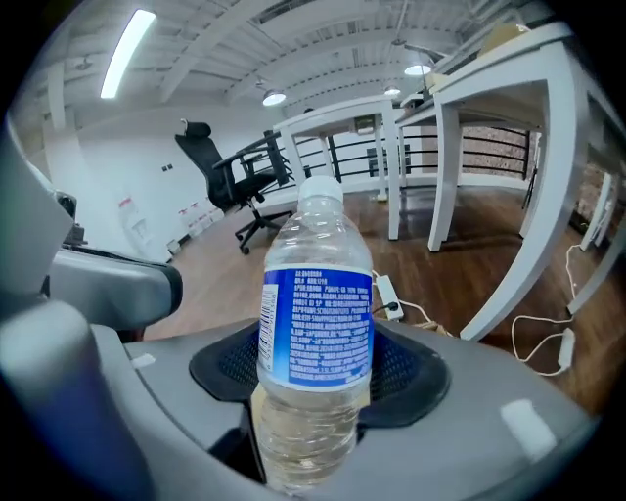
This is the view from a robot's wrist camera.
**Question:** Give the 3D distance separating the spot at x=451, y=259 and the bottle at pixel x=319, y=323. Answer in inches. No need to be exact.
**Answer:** 34

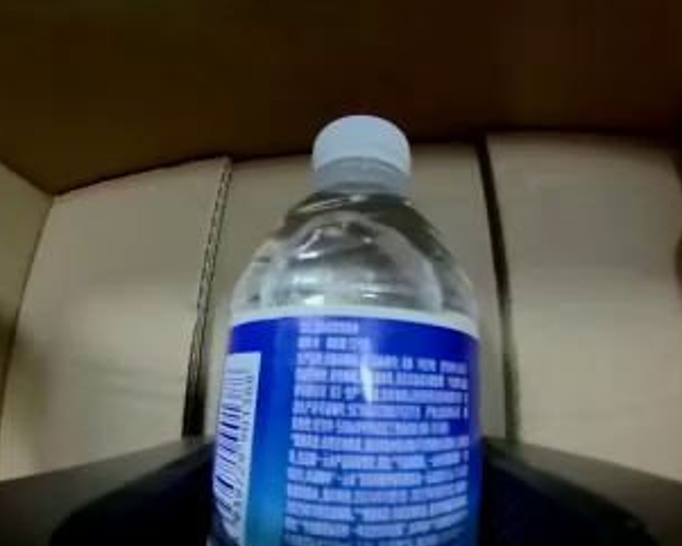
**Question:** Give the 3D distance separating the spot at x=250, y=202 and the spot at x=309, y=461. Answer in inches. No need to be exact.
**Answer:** 5

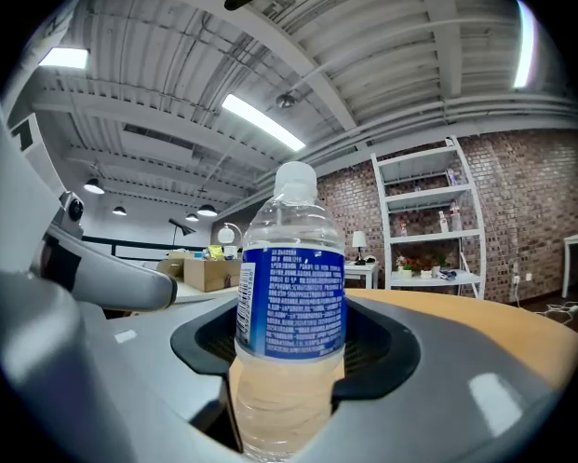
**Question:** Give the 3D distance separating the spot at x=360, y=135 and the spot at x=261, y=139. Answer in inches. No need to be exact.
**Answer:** 69

